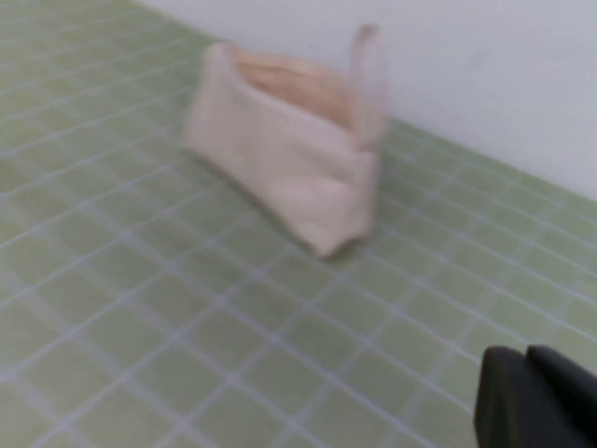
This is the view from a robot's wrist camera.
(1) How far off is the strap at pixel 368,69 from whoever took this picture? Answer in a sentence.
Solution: That's 393mm.
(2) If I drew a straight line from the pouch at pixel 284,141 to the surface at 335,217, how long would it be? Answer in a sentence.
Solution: The distance is about 68mm.
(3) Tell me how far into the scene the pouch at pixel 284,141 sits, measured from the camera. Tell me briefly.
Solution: Approximately 401mm.
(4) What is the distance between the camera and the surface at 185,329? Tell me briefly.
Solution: Somewhere near 374mm.
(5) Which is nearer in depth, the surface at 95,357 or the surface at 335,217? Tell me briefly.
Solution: The surface at 95,357, by the look of it.
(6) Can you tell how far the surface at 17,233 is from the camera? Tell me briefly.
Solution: Somewhere near 413mm.
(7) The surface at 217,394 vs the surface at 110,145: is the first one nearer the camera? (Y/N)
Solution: Y
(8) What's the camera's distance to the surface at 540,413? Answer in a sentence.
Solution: The surface at 540,413 sits about 88mm away.
